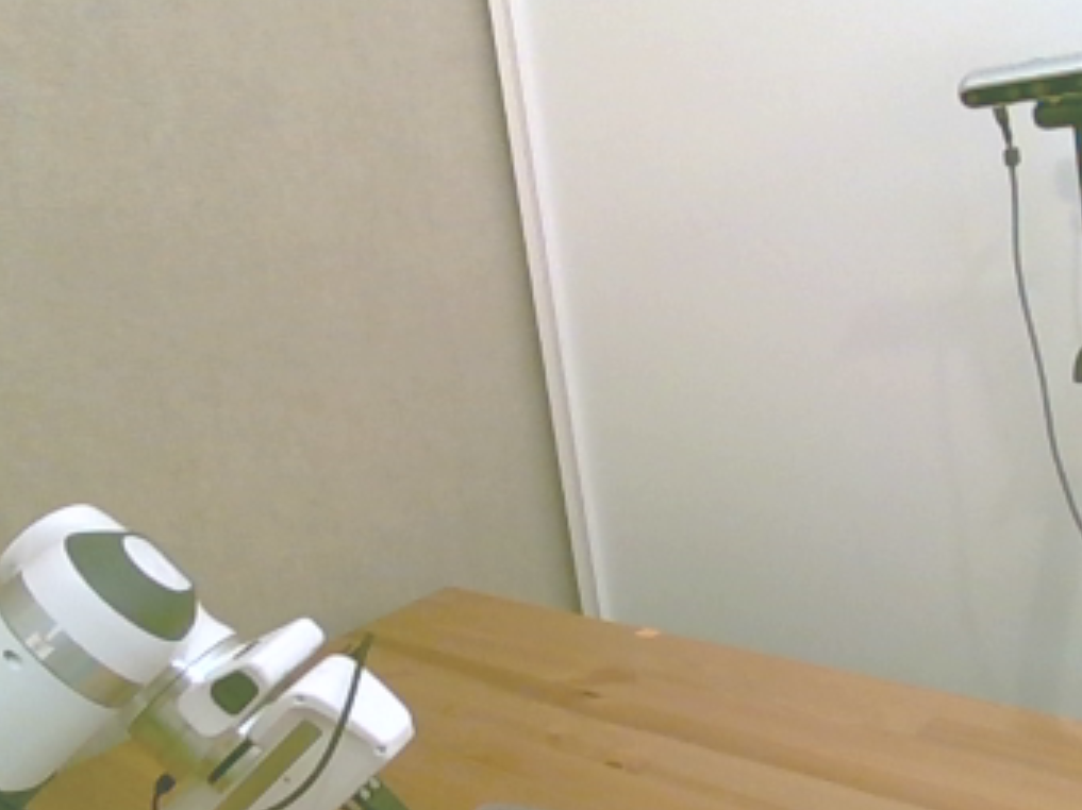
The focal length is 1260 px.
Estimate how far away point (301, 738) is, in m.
0.764
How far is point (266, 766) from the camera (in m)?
0.780
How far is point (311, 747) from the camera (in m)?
0.761
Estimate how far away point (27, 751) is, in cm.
67.3
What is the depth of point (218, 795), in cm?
79.9
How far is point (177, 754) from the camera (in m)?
0.762
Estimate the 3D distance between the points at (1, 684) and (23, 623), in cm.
3.3
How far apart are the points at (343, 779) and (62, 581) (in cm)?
20.2
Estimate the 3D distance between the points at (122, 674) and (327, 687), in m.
0.114
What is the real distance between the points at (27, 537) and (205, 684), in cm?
14.0
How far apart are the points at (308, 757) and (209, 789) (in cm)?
8.4
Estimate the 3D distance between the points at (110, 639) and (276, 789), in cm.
16.2
